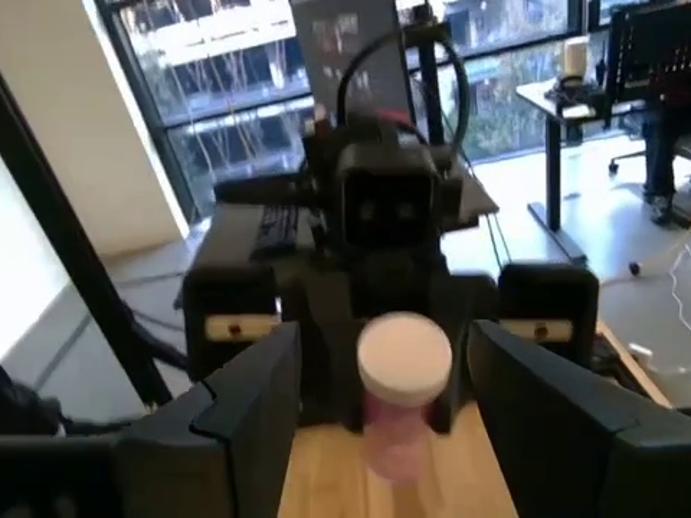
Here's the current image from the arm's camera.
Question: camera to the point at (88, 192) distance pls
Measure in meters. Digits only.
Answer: 3.33

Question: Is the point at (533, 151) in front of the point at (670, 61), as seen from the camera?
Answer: no

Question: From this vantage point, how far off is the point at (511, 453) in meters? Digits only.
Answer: 0.09

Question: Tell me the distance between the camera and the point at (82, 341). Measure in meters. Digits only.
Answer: 2.71

